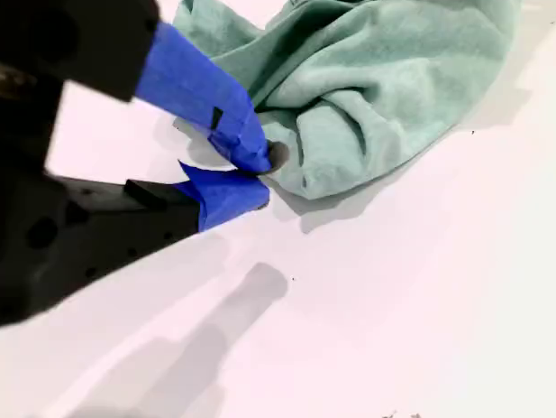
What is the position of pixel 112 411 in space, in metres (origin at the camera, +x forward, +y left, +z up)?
(0.106, 0.050, -0.061)

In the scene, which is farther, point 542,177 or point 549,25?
point 549,25

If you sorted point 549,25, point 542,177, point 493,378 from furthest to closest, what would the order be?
1. point 549,25
2. point 542,177
3. point 493,378

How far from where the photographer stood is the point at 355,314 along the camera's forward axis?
11.0cm

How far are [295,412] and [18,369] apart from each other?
9.9cm

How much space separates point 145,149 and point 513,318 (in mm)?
183

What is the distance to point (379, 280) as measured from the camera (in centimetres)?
11.6

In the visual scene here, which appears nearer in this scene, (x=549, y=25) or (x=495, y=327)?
(x=495, y=327)

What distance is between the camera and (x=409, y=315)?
0.106 metres

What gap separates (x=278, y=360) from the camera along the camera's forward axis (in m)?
0.106

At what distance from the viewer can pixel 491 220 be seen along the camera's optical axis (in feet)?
0.395

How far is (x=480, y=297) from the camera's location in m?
0.104

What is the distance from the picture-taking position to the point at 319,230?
0.441 ft

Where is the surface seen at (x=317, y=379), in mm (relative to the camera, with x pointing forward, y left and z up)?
(100, -11, -49)

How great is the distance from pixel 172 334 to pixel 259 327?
30mm

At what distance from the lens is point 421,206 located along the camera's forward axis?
0.131 m

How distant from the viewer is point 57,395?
4.47 inches

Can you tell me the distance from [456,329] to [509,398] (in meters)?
0.020

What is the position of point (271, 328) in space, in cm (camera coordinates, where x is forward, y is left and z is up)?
(11.3, 0.2, -3.8)

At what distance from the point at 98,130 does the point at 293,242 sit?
163mm

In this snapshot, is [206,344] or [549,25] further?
[549,25]

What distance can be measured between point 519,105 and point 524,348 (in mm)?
112

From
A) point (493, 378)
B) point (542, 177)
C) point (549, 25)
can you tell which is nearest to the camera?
point (493, 378)
